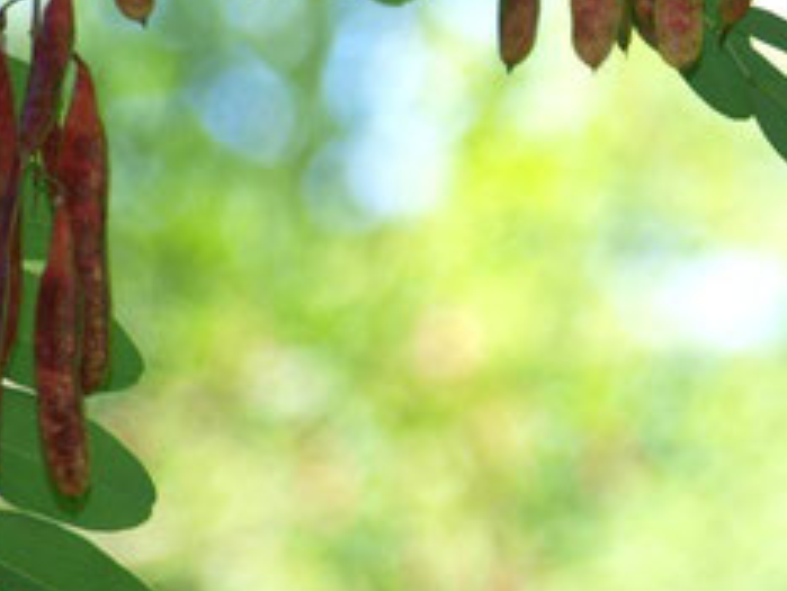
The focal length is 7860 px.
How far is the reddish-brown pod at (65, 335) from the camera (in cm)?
150.0
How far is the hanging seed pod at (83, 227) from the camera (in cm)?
150.7
